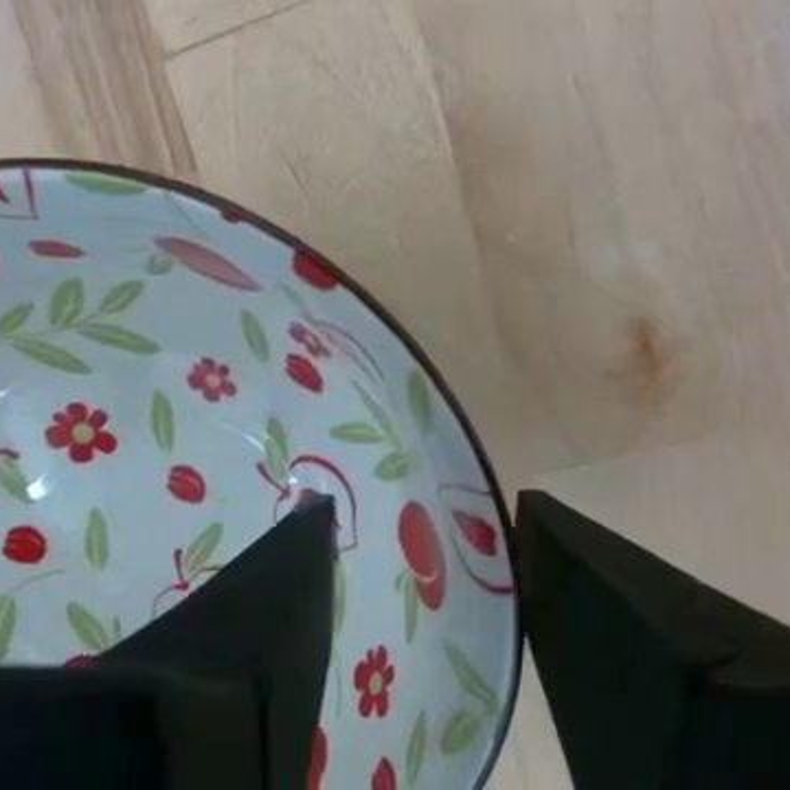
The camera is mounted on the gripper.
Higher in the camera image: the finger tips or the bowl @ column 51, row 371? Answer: In the camera image, the bowl @ column 51, row 371 appears higher than the finger tips.
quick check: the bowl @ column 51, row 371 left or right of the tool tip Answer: Left, no doubt.
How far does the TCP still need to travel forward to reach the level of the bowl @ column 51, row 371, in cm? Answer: Something like 0.9 centimeters.
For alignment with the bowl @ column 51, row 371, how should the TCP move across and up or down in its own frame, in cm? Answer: Go 5.7 centimeters to the left and 2.1 centimeters up.
